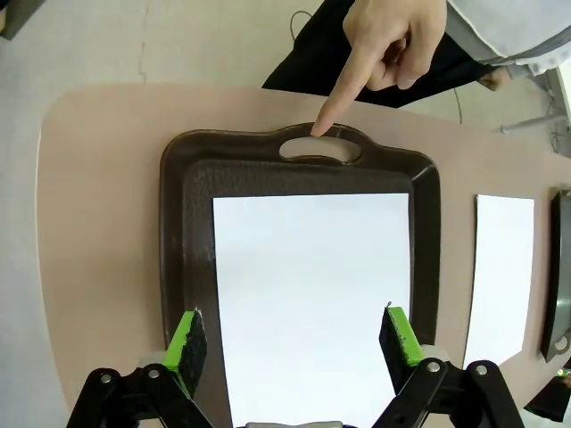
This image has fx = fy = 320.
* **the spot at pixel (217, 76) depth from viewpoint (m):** 1.150
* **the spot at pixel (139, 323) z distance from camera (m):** 0.249
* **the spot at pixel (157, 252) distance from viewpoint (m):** 0.257
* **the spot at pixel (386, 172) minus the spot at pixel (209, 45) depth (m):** -0.805
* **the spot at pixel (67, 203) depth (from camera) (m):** 0.229
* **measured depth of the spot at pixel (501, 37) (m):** 0.330
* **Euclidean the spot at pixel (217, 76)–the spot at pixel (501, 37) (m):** 1.038
